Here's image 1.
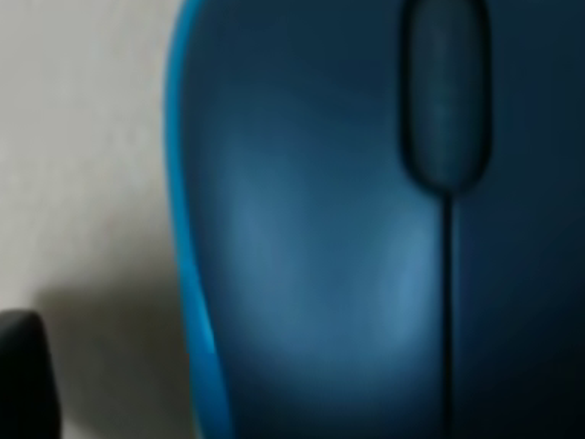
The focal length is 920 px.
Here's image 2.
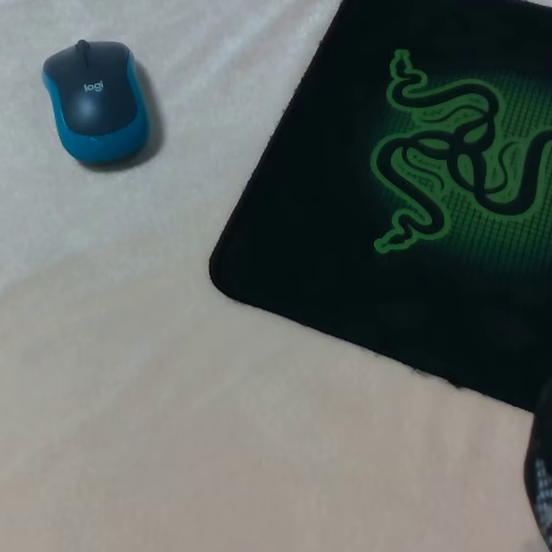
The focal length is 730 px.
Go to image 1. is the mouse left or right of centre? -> right
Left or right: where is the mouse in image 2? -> left
